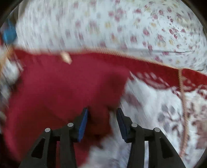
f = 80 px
1. From the garment @ (64, 90), how far is the spot at pixel (77, 75) (centimetres)?
~5.4 centimeters
2. If you measured from the camera, would the spot at pixel (43, 50) or the garment @ (64, 90) be closer?
The garment @ (64, 90) is nearer the lens.
3. depth of the spot at pixel (69, 140)
[centimetres]
5.5 centimeters from the camera.
4. Give me the range from the camera to the spot at pixel (77, 75). [centimetres]
Close to 20.2 centimeters.
5. Which of the spot at pixel (94, 134) and the spot at pixel (99, 52) is at the front, depth-wise?
The spot at pixel (94, 134), by the look of it.
